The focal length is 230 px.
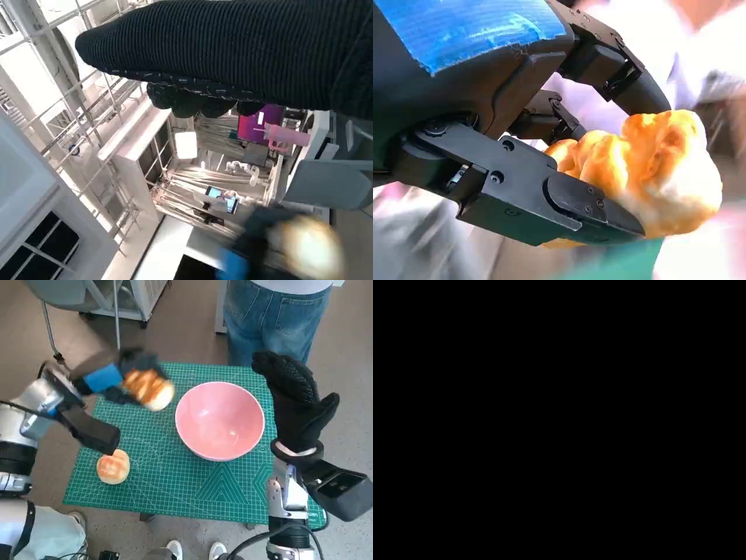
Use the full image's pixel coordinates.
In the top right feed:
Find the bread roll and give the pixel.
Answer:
(653, 170)

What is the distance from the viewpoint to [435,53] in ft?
0.17
